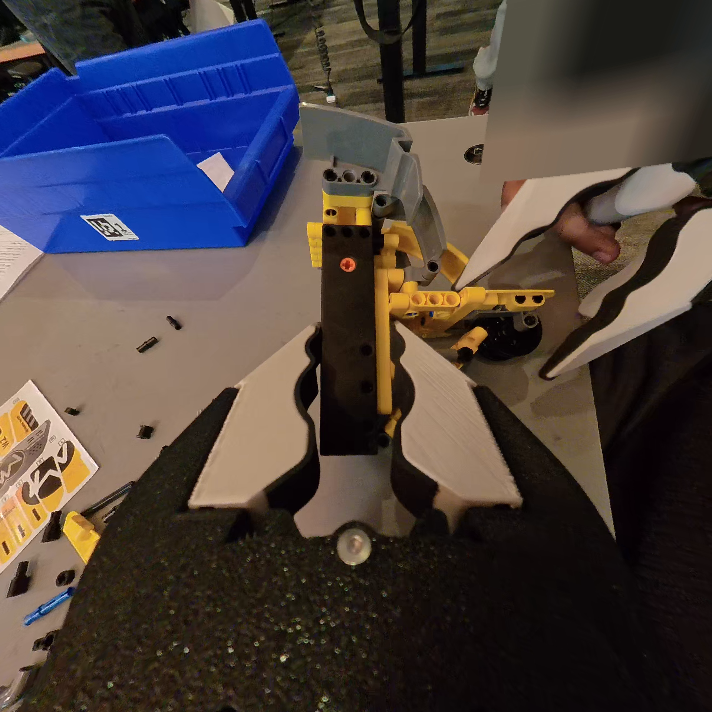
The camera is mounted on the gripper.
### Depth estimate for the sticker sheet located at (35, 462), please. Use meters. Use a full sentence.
The sticker sheet located at (35, 462) appears at a camera distance of 0.212 m.

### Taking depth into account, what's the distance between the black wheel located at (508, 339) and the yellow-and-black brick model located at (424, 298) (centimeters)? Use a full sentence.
As the crow flies, the black wheel located at (508, 339) to the yellow-and-black brick model located at (424, 298) is 6.3 cm.

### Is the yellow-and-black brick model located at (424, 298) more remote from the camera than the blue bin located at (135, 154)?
nope

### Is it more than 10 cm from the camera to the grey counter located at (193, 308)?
yep

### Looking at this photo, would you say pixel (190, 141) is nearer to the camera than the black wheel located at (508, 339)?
nope

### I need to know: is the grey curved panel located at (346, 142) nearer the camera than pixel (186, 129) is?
yep

